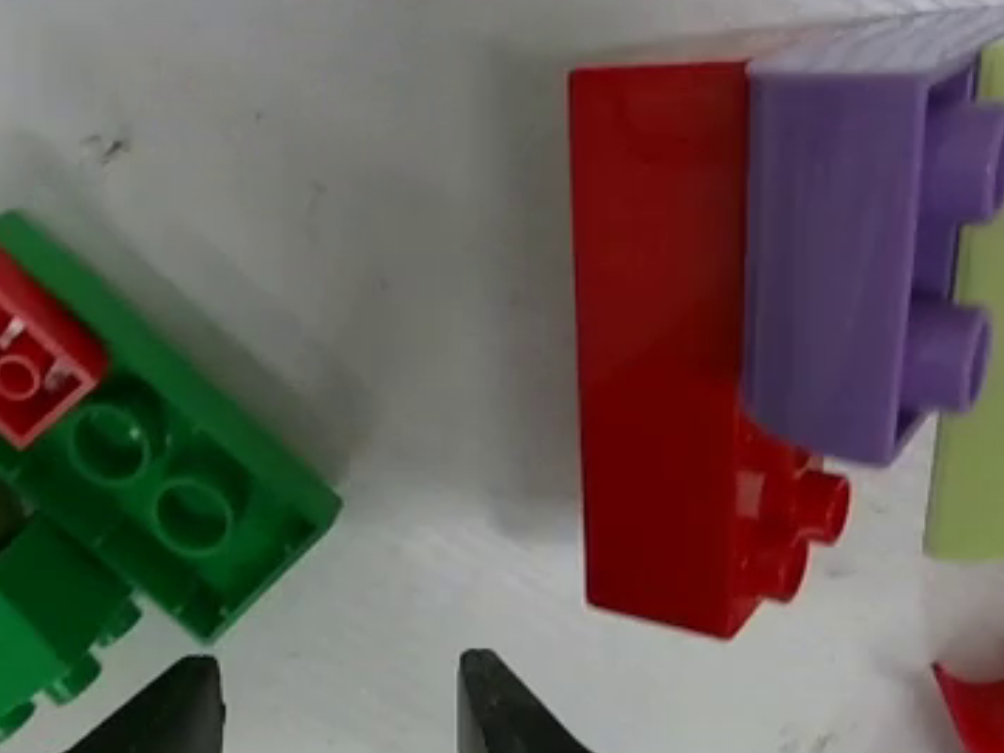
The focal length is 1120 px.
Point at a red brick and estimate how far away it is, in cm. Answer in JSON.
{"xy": [669, 384], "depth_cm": 12.0}
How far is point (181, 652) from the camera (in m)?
0.195
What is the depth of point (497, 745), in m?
0.106
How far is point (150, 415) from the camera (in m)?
0.161
